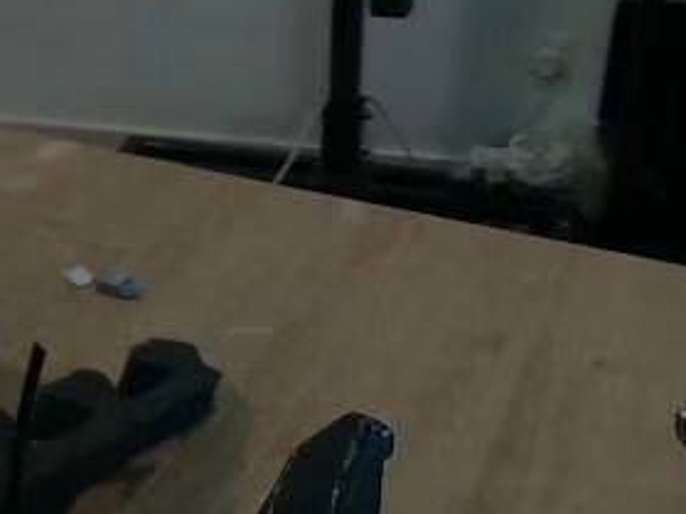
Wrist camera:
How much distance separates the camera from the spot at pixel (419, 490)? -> 37 cm.
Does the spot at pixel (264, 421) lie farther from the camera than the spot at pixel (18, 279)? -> No.
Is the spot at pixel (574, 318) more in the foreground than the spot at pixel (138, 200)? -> Yes.
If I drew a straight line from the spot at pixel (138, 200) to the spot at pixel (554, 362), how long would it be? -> Roughly 26 cm in a straight line.
